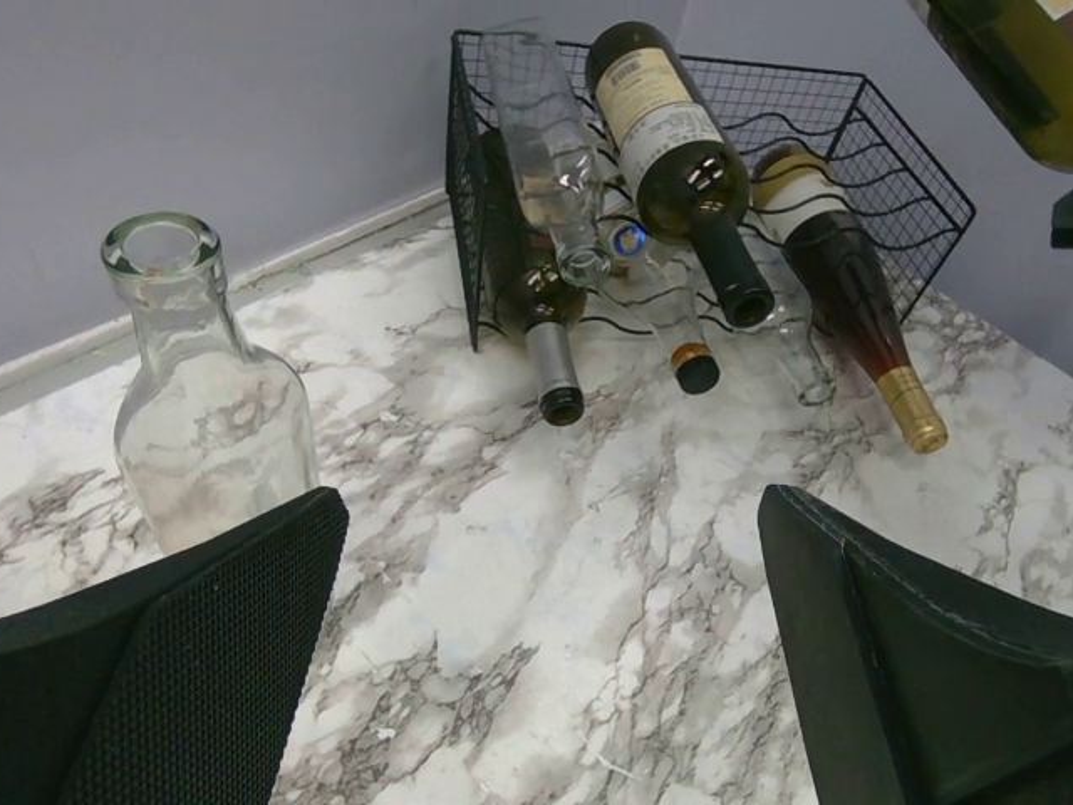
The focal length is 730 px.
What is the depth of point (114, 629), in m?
0.077
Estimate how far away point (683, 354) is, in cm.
48.7
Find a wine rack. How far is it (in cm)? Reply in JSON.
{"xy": [778, 104], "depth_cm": 78.4}
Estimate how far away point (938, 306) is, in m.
0.704
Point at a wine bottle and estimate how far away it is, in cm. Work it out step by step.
Pixel: (802, 210)
Opposite edges: (819, 320), (886, 282)
Span in the image = √((886 − 819)² + (320 − 282)²) = 77 px
Actual span ≈ 6.1 cm
Depth = focal length × actual span / span in the image = 730 × 6.1 / 77 = 57.8 cm
